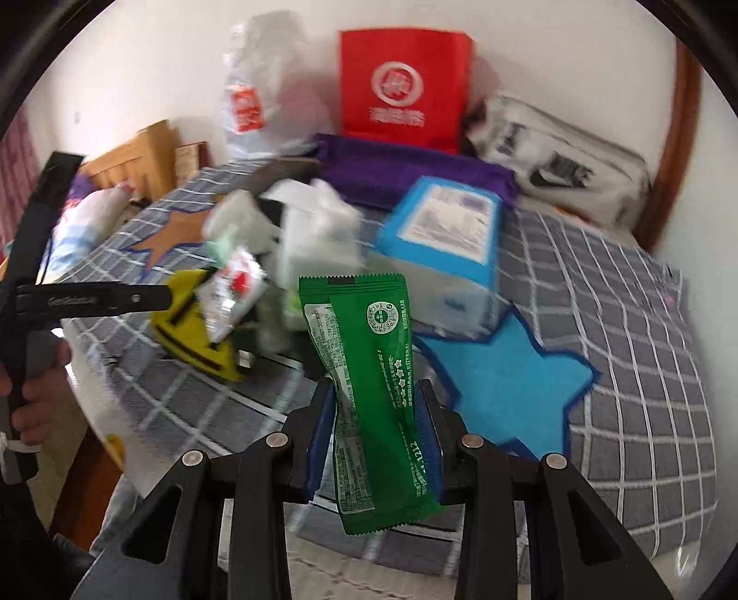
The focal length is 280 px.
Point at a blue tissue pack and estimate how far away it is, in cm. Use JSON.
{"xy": [439, 238], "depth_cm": 20.1}
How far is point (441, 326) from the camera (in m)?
0.22
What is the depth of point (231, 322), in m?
0.18
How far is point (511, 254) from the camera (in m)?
0.29
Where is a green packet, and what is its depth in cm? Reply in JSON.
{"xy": [360, 326], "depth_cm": 11.7}
